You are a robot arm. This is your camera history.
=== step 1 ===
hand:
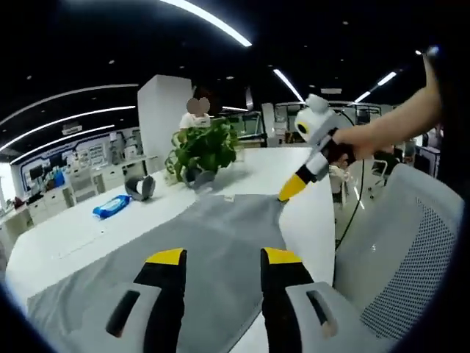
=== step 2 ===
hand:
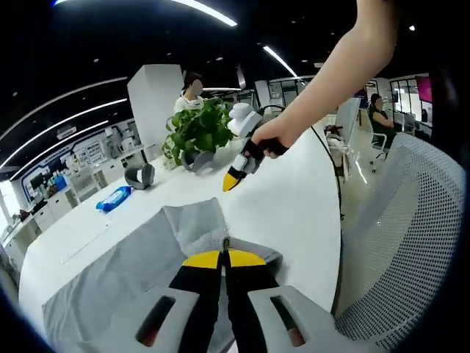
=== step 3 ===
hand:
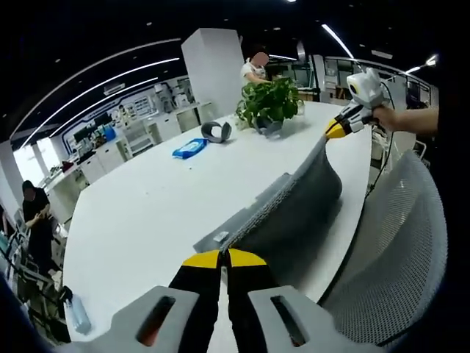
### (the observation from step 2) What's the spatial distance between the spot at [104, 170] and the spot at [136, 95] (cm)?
214.4 cm.

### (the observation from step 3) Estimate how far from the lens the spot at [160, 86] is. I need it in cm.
505.0 cm.

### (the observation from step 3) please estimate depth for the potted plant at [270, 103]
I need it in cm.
70.1 cm.

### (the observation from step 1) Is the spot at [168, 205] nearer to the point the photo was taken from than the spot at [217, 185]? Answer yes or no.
Yes.

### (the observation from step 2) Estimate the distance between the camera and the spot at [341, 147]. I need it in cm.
76.4 cm.

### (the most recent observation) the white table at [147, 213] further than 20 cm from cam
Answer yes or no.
Yes.

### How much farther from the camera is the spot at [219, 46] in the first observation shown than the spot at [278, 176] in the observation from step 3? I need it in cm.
179.2 cm.

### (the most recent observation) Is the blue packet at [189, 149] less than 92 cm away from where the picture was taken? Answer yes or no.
Yes.

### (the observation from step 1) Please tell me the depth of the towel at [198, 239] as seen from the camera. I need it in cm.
33.3 cm.

